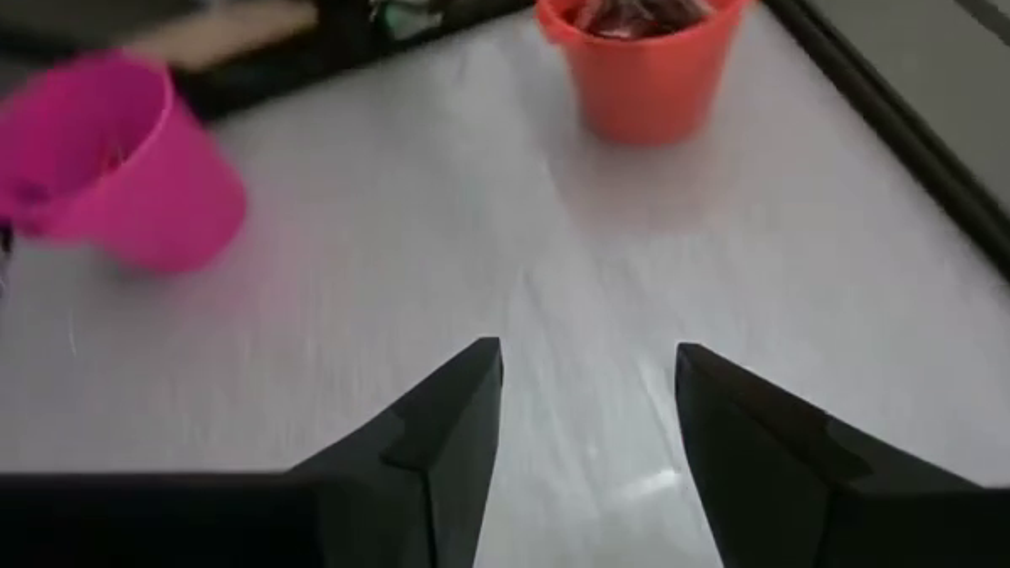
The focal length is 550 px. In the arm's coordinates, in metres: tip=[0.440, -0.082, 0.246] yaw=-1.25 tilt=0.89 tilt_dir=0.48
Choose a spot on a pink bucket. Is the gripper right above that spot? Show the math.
Pink bucket: pixel (118, 179)
Spot straight below the gripper: (638, 500)
Offset right in the image ≈ -0.306 m
Offset up in the image ≈ 0.180 m
Image right, in the arm's axes = (cos(yaw), sin(yaw)) = (cos(-1.25), sin(-1.25)) = (0.315, -0.949)
Image up, in the arm's axes = (-sin(yaw), cos(yaw)) = (0.949, 0.315)
Move = offset right × image right + offset up × image up = -0.306 × (0.315, -0.949) + 0.180 × (0.949, 0.315) = (0.074, 0.347) m
Target = tip + move = (0.440, -0.082) + (0.074, 0.347) = (0.514, 0.265) m
Length of the move = √(0.074² + 0.347²) = 0.355 m
Lined up (within 0.02 m)? 0.355 ≥ 0.02, so no
